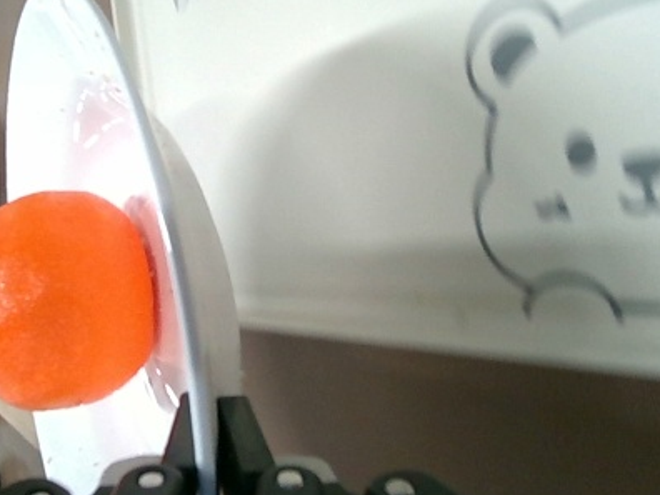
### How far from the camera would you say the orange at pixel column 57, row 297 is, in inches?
7.4 in

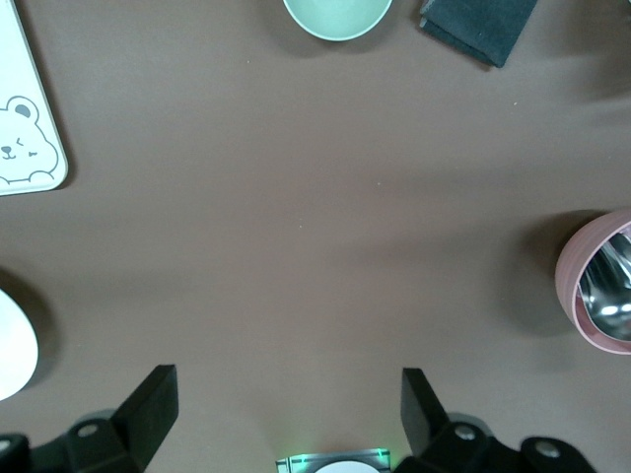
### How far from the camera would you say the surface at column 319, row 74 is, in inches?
18.0 in

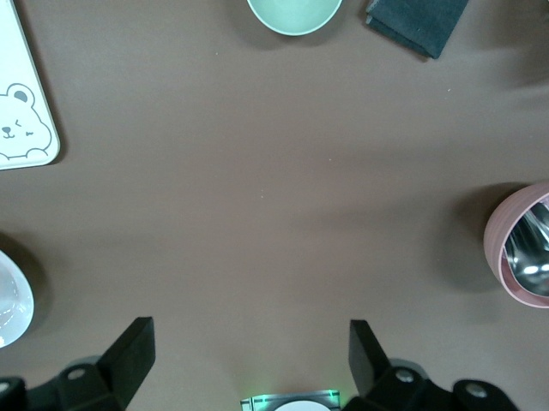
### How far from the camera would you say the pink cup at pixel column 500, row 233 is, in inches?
18.8 in

